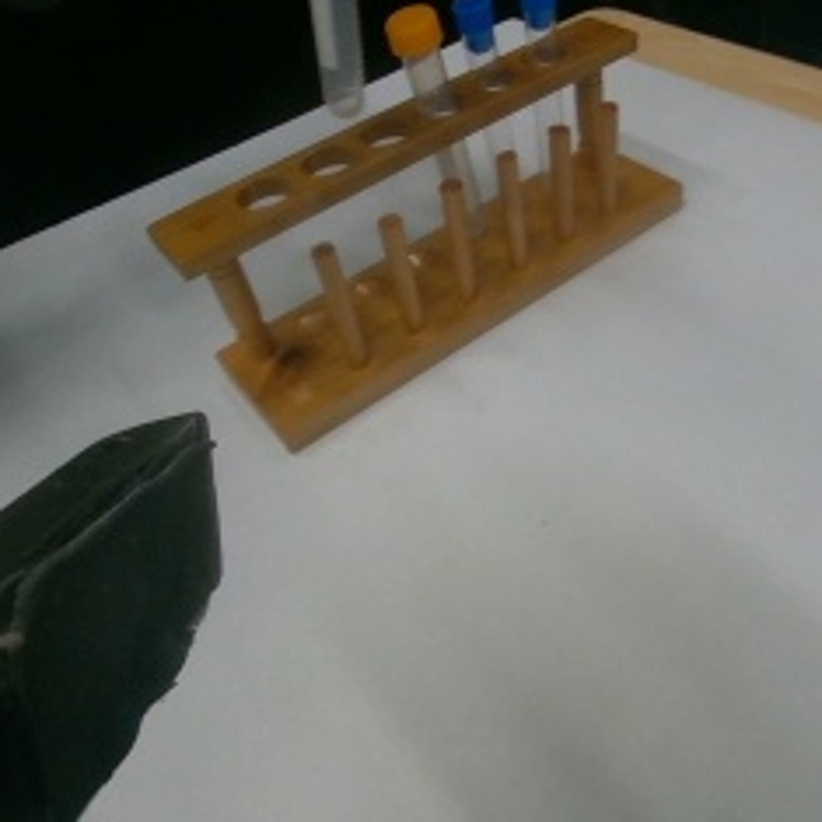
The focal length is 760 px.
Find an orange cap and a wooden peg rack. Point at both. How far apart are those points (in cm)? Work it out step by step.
Orange cap: at (414, 36), depth: about 29.8 cm
Wooden peg rack: at (323, 358), depth: about 33.4 cm
Difference in the image plane: about 13.2 cm
Depth difference = 33.4 - 29.8 = 3.6 cm
Distance = sqrt(difference in the image plane^2 + depth difference^2) = sqrt(13.2^2 + 3.6^2) = 13.7 cm
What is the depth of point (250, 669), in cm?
25.4
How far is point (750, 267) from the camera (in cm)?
36.5
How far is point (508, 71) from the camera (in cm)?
34.1
